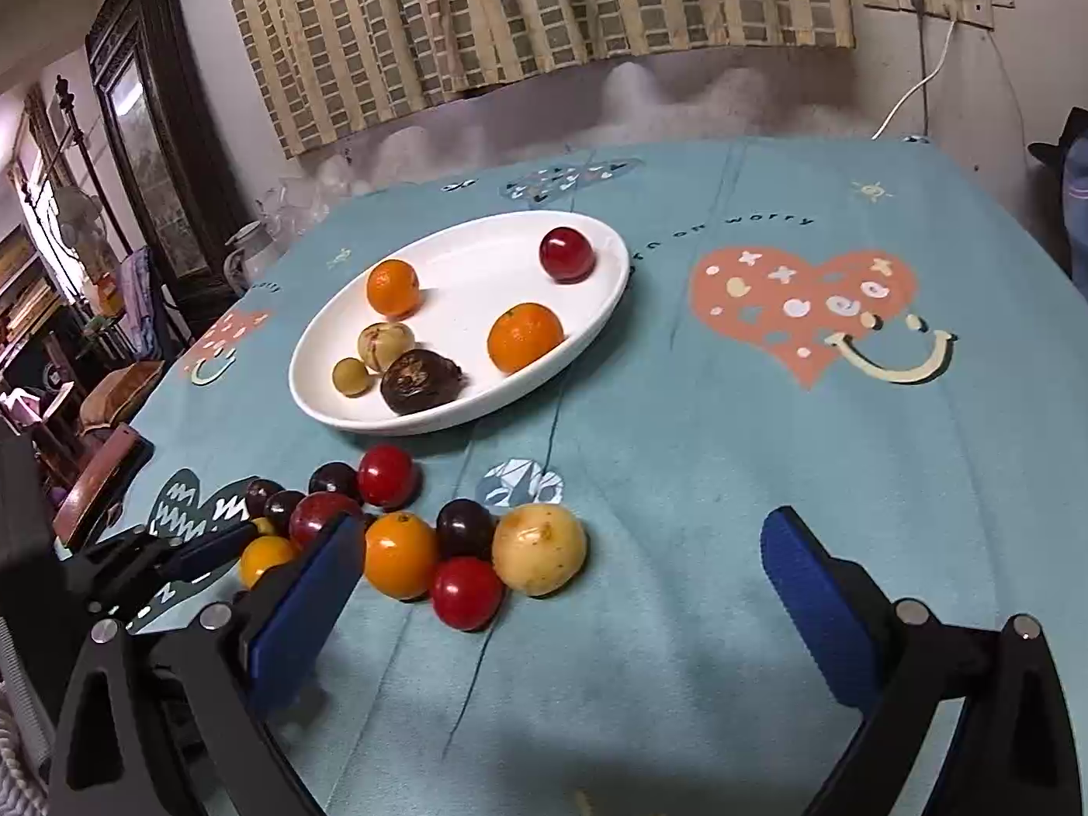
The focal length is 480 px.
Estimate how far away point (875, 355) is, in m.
0.217
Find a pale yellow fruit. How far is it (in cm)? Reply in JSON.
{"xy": [540, 541], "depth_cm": 17.0}
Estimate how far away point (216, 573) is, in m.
0.212
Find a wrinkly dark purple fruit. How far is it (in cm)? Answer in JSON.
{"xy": [419, 380], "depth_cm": 26.2}
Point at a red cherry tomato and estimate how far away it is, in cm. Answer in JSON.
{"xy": [466, 590], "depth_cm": 17.0}
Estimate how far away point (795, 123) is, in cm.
84.4
